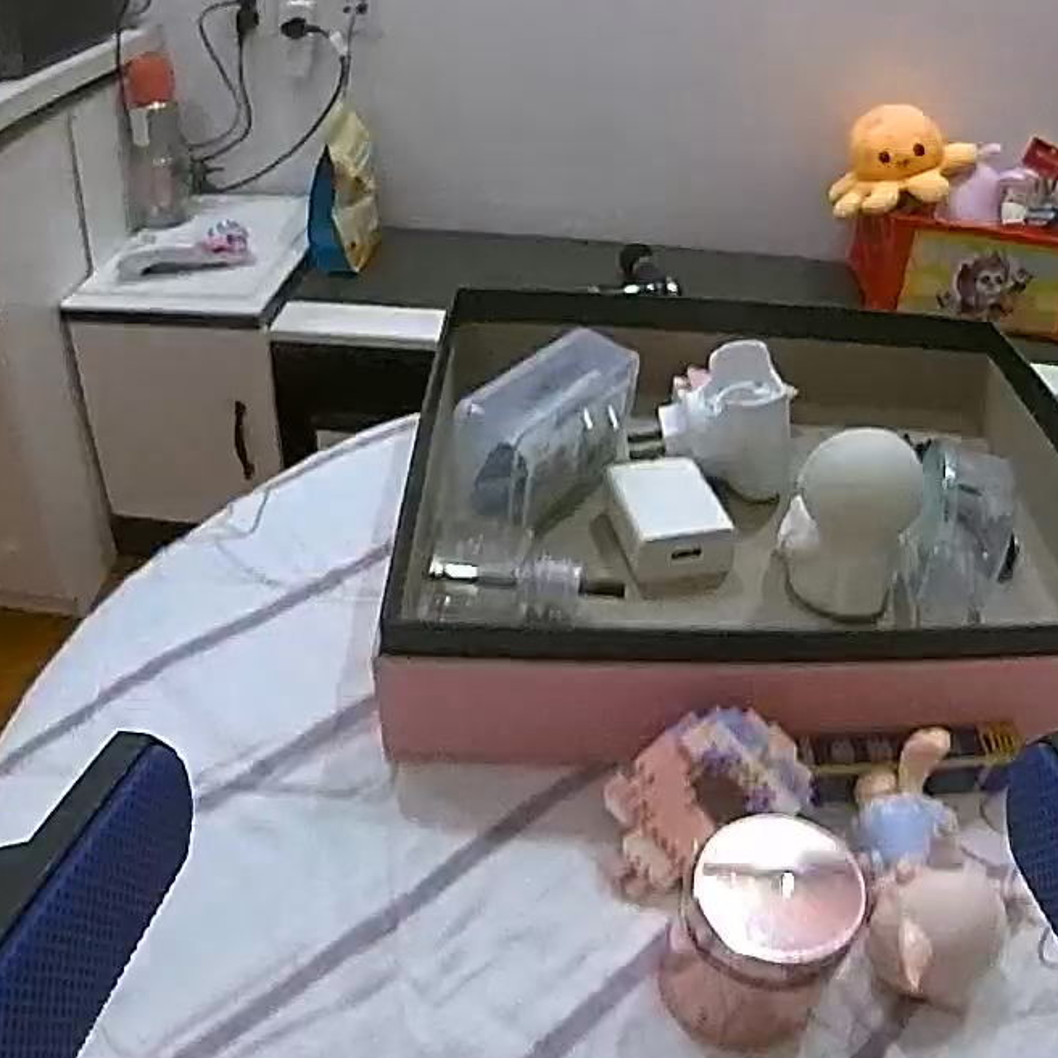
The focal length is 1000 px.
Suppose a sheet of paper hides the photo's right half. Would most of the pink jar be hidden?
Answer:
yes
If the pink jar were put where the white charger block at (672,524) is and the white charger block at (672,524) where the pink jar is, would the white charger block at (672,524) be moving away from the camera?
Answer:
no
